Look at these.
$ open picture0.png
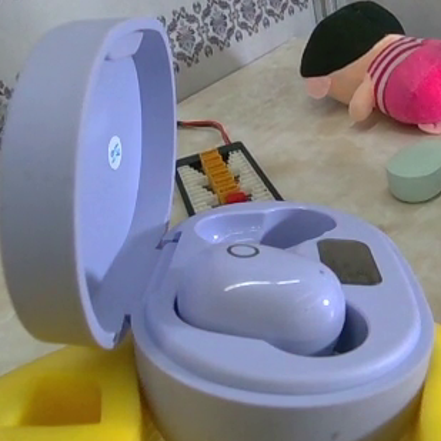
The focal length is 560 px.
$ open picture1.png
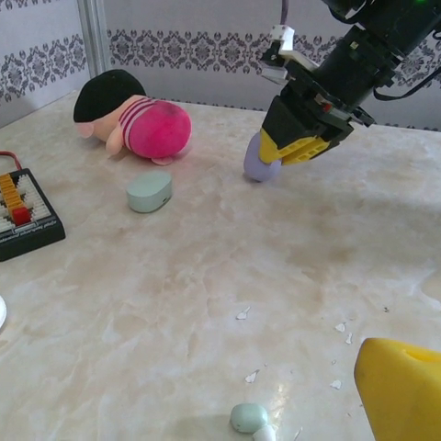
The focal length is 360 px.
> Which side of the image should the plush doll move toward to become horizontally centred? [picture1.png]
right
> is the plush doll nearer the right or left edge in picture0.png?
right
